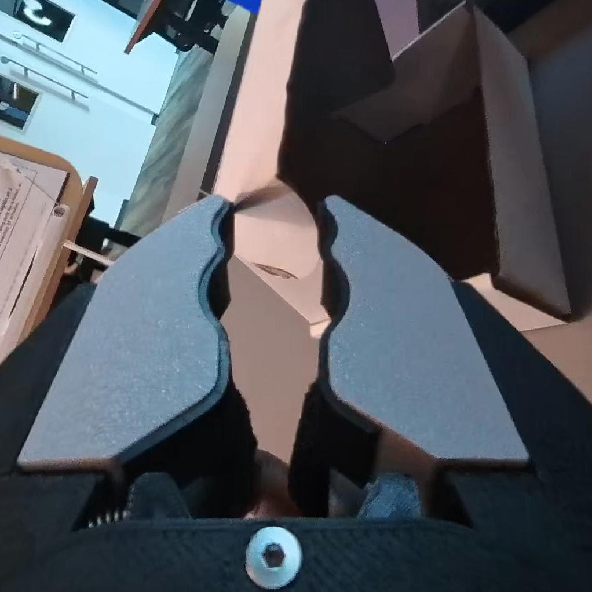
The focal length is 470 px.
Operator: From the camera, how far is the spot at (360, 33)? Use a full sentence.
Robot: The camera's distance to the spot at (360, 33) comes out to 9.4 in.
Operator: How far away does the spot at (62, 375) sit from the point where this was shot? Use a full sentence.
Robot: The spot at (62, 375) lies at roughly 3.0 in from the camera.
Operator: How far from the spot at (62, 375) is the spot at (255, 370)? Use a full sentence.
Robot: In the real scene, the spot at (255, 370) and the spot at (62, 375) are separated by 12.2 in, point to point.
